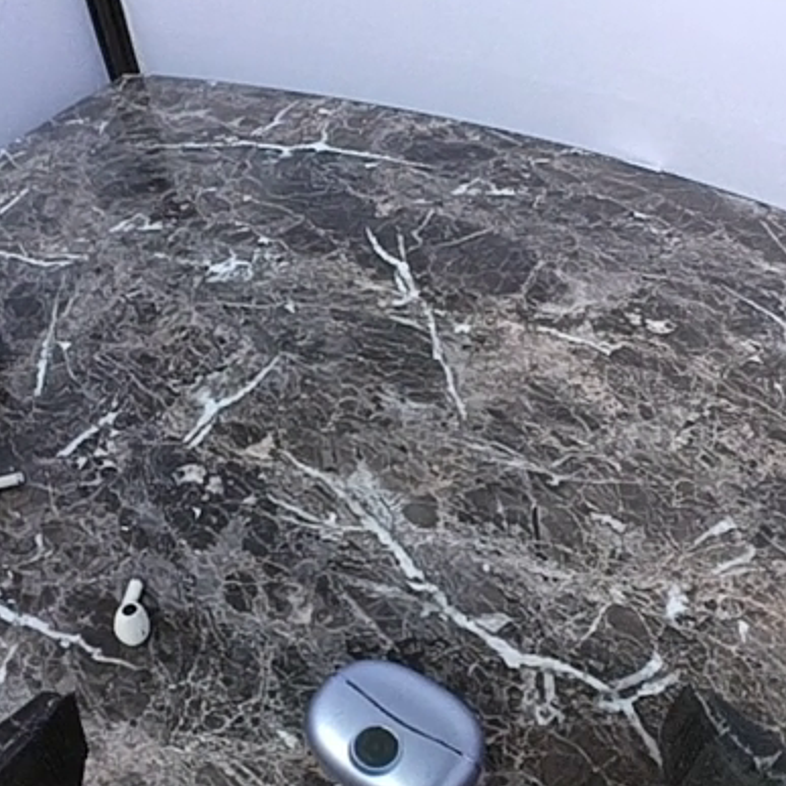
how far sideways is the blue-grey oval case at pixel column 393, row 740 from the tool tip
Right by 0.7 centimetres
I need the approach-axis distance from the fingertips to the blue-grey oval case at pixel column 393, row 740.
7.5 centimetres
